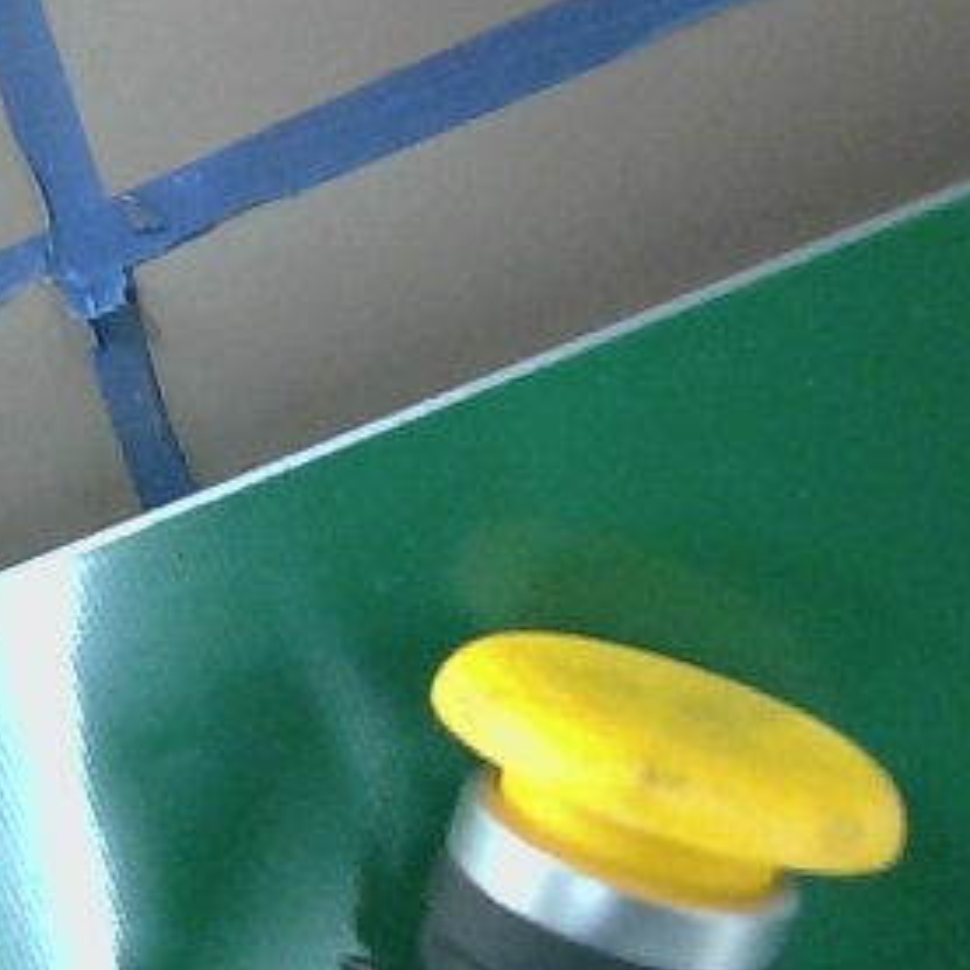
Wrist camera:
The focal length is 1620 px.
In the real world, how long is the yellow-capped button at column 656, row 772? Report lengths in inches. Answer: Looks like 1.7 in.
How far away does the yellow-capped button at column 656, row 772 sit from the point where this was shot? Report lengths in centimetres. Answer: The camera is 13.6 cm from the yellow-capped button at column 656, row 772.
